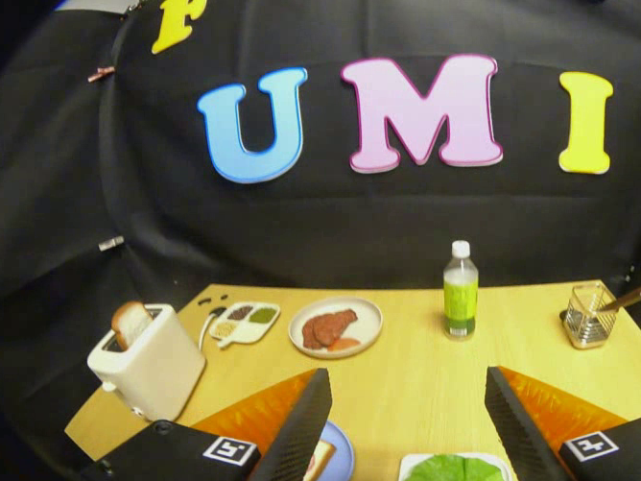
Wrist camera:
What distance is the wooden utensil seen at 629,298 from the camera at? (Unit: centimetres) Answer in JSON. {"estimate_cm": 31.5}
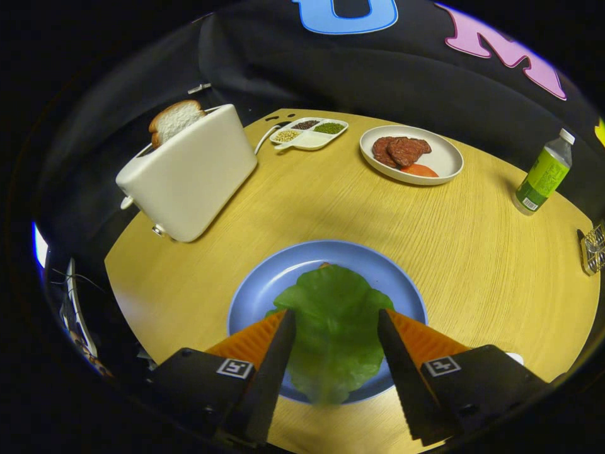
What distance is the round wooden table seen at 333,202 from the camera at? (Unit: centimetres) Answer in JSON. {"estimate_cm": 29.0}
